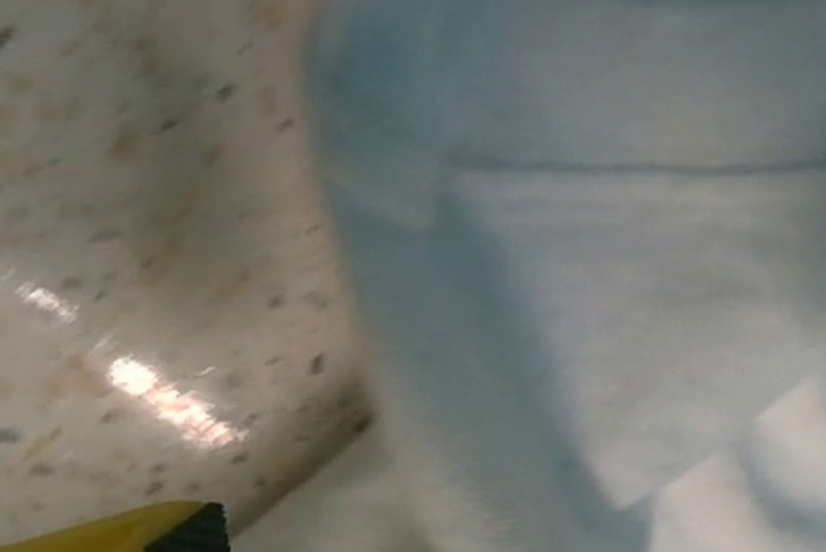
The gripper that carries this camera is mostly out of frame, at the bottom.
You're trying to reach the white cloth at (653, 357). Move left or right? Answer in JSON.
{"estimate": "right"}

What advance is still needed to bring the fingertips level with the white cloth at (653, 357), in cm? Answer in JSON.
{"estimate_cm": 4.1}

